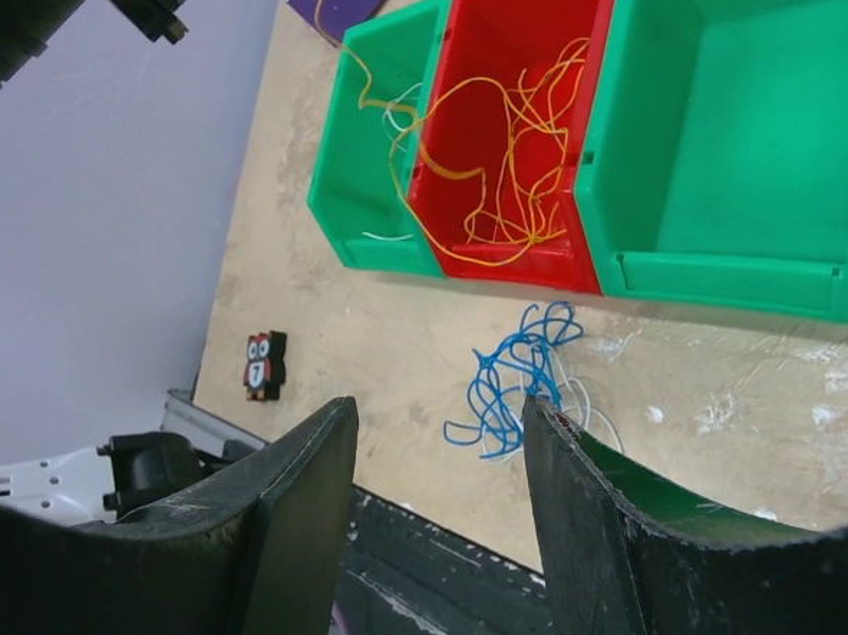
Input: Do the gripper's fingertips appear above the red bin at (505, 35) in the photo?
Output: no
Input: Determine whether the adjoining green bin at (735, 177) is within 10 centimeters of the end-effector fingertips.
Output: no
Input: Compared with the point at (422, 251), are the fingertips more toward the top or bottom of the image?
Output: bottom
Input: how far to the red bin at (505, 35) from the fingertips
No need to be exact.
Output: 32 centimeters
